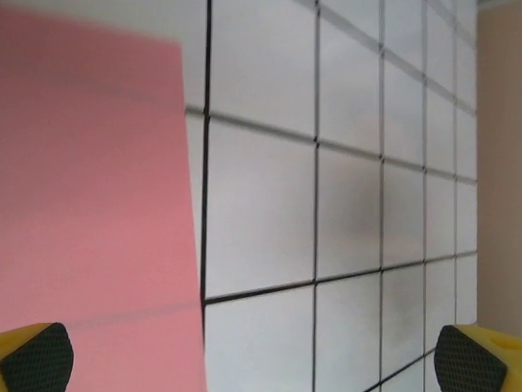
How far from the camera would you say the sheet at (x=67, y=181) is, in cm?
15.1
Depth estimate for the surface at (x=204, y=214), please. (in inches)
7.9
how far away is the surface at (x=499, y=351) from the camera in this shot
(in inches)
3.0
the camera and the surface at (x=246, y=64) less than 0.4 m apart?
Yes
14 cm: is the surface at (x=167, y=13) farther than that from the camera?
Yes
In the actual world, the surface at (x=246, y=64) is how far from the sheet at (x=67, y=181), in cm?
12.5
